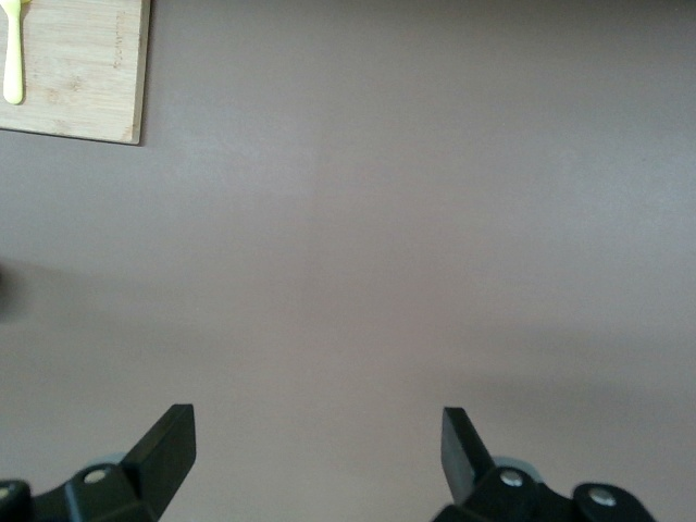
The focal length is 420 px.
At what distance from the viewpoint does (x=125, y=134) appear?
1.742ft

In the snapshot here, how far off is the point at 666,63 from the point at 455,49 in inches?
9.35

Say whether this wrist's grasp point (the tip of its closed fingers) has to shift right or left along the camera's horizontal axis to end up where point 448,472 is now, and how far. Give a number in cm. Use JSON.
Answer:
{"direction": "right", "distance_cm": 4.3}

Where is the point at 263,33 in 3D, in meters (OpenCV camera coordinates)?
(-0.107, -0.282, 0.514)

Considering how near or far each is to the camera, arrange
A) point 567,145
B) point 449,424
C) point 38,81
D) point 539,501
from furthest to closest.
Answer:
point 38,81, point 567,145, point 449,424, point 539,501

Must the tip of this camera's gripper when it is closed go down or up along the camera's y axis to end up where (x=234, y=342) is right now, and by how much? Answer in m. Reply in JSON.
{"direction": "down", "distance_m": 0.046}

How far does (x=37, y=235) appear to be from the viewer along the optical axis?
22.43 inches

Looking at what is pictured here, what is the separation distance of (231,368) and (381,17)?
1.576ft

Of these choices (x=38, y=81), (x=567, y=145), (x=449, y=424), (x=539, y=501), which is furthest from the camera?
(x=38, y=81)

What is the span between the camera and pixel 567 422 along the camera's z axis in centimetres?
52.7

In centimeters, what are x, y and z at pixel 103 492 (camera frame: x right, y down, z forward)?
(-5.9, 5.5, 9.9)

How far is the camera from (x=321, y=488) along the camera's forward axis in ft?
1.863

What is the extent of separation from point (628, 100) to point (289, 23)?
1.344ft

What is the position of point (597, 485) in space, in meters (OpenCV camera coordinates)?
(0.058, 0.052, 0.098)

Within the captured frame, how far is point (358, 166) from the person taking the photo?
20.46 inches

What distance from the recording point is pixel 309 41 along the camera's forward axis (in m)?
0.510

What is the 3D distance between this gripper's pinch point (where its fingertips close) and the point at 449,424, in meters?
0.051

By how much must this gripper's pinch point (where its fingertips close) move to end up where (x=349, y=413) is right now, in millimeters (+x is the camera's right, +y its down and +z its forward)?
(9, 139, 389)

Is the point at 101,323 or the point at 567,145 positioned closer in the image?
the point at 567,145

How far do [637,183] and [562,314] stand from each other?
17.7 centimetres

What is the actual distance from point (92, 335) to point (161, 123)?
304mm

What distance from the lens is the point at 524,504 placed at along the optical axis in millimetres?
95

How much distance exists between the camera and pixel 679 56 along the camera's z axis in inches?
18.63

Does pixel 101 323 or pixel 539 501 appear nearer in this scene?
pixel 539 501

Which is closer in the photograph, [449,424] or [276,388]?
[449,424]

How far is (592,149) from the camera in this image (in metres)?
0.491

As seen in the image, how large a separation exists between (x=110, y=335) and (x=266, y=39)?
442mm
